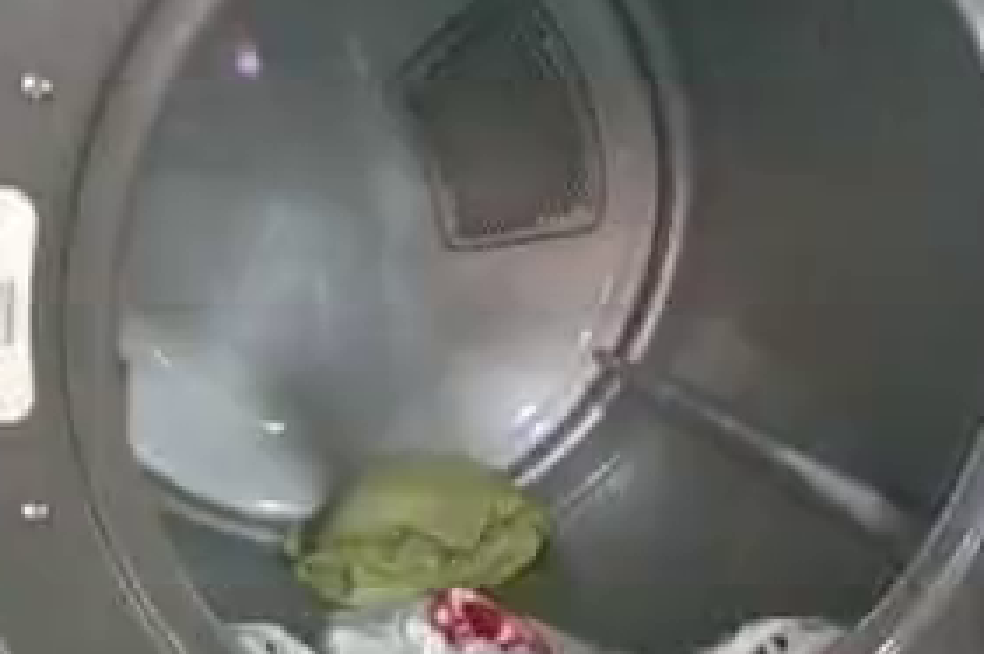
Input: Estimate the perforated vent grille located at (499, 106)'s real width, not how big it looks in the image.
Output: 0.8 inches
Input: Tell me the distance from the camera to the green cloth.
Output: 4.9 inches
